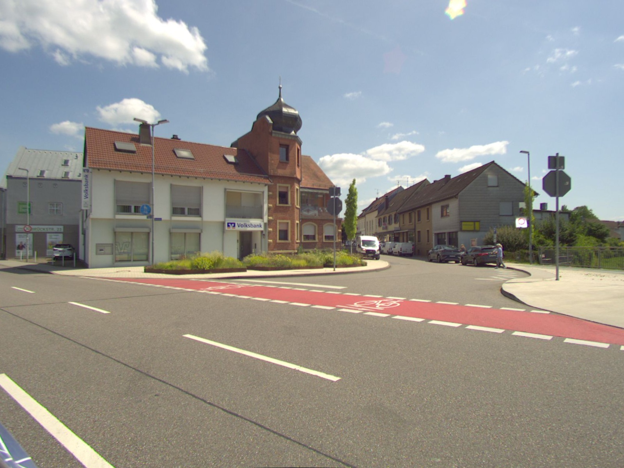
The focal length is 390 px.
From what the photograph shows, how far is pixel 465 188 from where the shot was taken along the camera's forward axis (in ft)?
131

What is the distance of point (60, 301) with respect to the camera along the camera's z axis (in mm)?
10137

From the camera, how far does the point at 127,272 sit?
22.3m

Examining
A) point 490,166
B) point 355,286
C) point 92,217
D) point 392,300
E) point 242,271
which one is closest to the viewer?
point 392,300

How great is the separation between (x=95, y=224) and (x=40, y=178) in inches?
1014

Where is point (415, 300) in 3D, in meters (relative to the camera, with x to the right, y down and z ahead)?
(2.54, 1.58, 9.64)

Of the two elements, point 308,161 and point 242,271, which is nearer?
point 242,271

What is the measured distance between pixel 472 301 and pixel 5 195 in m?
57.9

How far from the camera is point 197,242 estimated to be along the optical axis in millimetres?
27790

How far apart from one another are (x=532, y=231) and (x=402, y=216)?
27.9 m

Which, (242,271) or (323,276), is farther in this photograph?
(242,271)

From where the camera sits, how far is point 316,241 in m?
34.2

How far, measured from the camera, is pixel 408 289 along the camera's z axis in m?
12.4

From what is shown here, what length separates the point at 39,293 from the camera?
1236cm

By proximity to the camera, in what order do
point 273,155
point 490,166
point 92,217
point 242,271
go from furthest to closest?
point 490,166 > point 273,155 > point 92,217 > point 242,271

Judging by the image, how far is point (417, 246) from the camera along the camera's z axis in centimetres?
5351

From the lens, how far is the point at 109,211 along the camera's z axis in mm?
23771

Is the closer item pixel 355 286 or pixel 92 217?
pixel 355 286

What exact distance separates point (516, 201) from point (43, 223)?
162ft

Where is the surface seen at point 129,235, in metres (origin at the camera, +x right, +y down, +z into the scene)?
(-12.00, 0.10, 25.22)

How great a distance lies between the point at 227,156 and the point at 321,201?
9.86m

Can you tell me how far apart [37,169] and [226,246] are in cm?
2877

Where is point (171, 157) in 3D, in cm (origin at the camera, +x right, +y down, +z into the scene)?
(-1018, -540, 2793)
